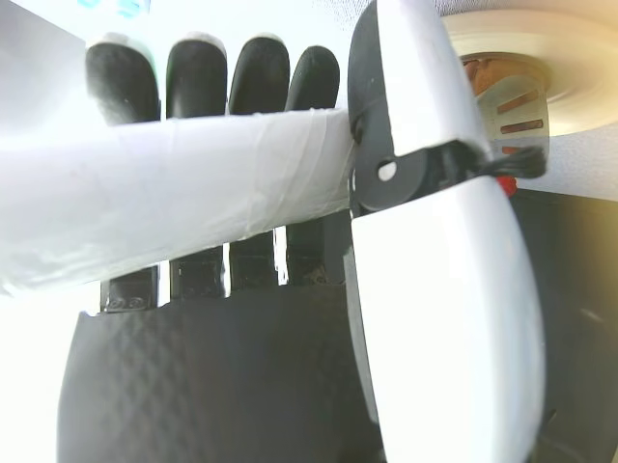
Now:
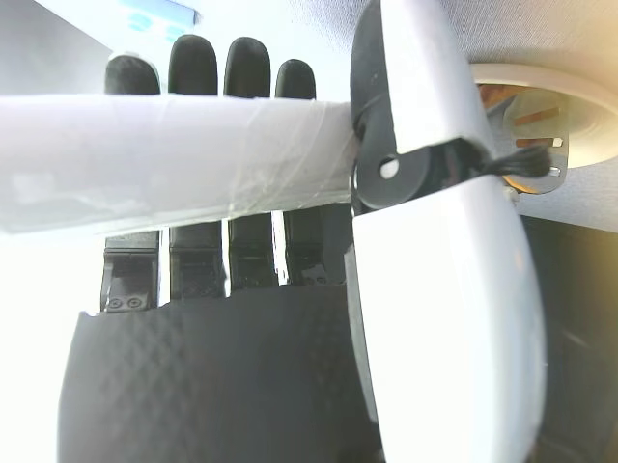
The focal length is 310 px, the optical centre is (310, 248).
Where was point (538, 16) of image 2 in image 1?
out of view
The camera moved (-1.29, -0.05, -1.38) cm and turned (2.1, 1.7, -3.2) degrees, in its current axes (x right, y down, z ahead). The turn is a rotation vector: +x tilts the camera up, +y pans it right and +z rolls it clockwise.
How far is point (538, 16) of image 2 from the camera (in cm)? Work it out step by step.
Same point in image 1: out of view, so can't triangulate
Depth by eye ≈ 9.7 cm
